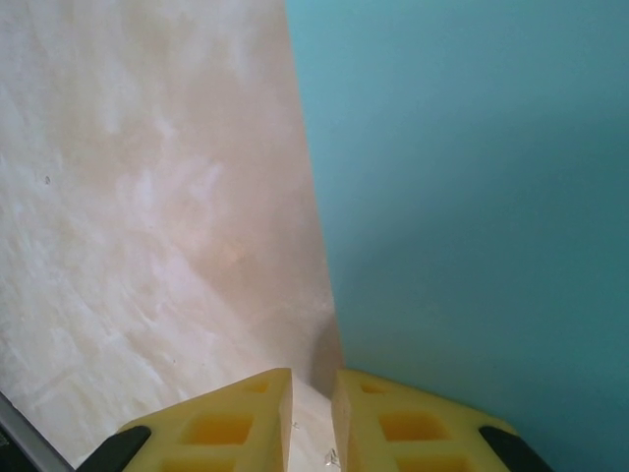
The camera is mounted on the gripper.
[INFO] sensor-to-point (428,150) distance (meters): 0.065
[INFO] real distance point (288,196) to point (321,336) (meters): 0.034
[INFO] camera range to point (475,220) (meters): 0.063
